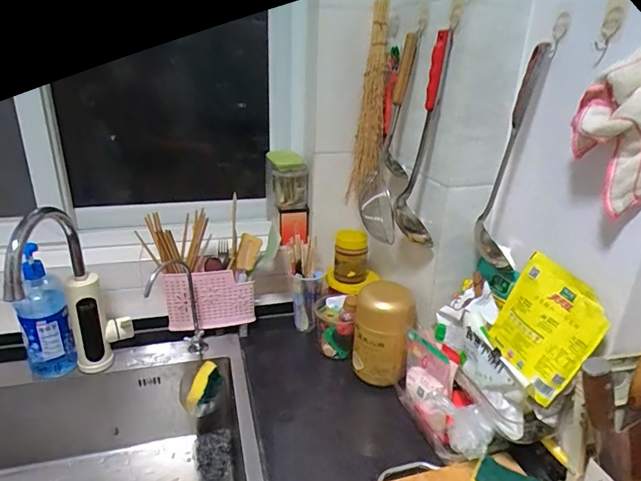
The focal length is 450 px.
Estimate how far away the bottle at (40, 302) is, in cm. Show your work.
Endpoints: (26, 243), (59, 376)
Real span ≈ 26.0 cm
Span in pixels = sqrt((59 - 26)^2 + (376 - 243)^2) = 137 px
Distance = focal length * real span / span in pixels = 450 * 26.0 / 137 = 85.4 cm
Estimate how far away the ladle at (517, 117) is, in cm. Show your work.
Endpoints: (540, 42), (497, 269)
Real span ≈ 37.1 cm
Span in pixels = sqrt((540 - 497)^2 + (269 - 42)^2) = 231 px
Distance = focal length * real span / span in pixels = 450 * 37.1 / 231 = 72.3 cm
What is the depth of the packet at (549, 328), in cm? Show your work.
Endpoints: (592, 289), (522, 383)
Real span ≈ 17.1 cm
Span in pixels = sqrt((592 - 522)^2 + (383 - 289)^2) = 117 px
Distance = focal length * real span / span in pixels = 450 * 17.1 / 117 = 65.8 cm
